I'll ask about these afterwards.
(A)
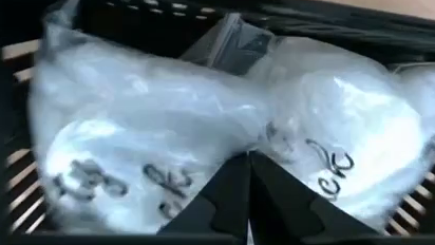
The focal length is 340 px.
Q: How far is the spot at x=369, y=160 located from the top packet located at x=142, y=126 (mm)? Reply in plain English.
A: The straight-line distance between the spot at x=369, y=160 and the top packet located at x=142, y=126 is 67 mm.
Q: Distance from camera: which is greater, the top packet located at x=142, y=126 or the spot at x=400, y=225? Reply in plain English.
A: Of the top packet located at x=142, y=126 and the spot at x=400, y=225, the one farther from the camera is the spot at x=400, y=225.
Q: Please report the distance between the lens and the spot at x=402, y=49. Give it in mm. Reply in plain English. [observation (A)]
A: The depth of the spot at x=402, y=49 is 101 mm.
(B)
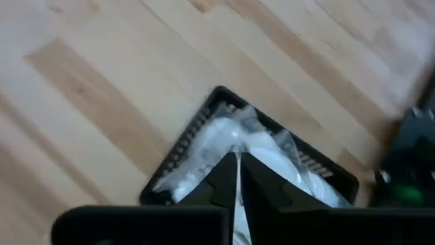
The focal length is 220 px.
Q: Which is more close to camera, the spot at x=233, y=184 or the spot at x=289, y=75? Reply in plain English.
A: Depth-wise, of the spot at x=233, y=184 and the spot at x=289, y=75, the nearer is the spot at x=233, y=184.
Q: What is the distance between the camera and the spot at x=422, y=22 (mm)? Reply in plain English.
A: Along the camera's viewing axis, the spot at x=422, y=22 is 358 mm out.
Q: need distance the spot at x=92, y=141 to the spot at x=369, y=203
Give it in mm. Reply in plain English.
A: The 3D distance between the spot at x=92, y=141 and the spot at x=369, y=203 comes to 301 mm.
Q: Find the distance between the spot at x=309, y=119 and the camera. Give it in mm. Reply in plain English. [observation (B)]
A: From where the picture was taken, the spot at x=309, y=119 is about 262 mm away.
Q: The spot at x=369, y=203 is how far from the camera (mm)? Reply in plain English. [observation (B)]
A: The distance between the lens and the spot at x=369, y=203 is 250 mm.
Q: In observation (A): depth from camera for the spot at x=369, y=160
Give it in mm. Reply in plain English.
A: The spot at x=369, y=160 is at a depth of 102 mm.
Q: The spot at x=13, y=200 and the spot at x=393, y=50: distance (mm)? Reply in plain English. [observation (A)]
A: The spot at x=13, y=200 and the spot at x=393, y=50 are 120 mm apart.
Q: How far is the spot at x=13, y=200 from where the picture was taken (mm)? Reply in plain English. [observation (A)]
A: The camera is separated from the spot at x=13, y=200 by 96 mm.
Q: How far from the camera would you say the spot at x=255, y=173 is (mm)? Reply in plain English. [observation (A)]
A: Looking through the camera, the spot at x=255, y=173 is about 89 mm away.
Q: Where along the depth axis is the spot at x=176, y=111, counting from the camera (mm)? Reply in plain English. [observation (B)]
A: The distance between the camera and the spot at x=176, y=111 comes out to 228 mm.
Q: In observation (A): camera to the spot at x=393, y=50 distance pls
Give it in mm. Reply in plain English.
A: The spot at x=393, y=50 has a depth from the camera of 105 mm.
